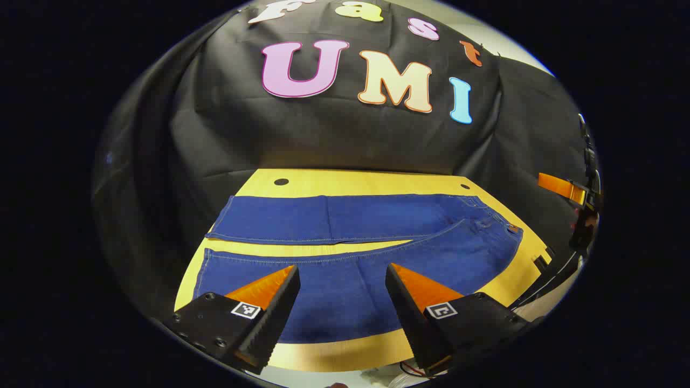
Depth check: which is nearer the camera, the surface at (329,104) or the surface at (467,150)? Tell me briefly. The surface at (329,104), I think.
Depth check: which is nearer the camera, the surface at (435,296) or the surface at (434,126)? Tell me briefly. The surface at (435,296), I think.
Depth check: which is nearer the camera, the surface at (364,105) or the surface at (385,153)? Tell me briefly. The surface at (364,105), I think.
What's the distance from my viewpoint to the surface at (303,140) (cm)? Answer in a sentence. That's 55.9 cm.
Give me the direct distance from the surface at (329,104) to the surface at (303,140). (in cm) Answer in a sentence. I'd say 16.9 cm.
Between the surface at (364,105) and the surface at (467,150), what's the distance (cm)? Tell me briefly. About 56.3 cm.
